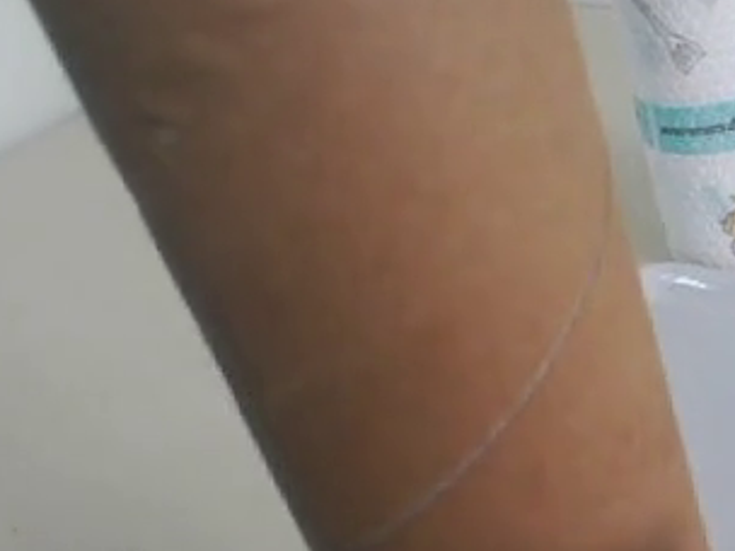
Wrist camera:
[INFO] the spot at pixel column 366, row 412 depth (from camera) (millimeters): 121
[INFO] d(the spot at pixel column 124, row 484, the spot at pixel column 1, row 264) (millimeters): 314
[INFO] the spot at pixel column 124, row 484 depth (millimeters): 517
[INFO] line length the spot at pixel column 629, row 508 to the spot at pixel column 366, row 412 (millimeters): 35
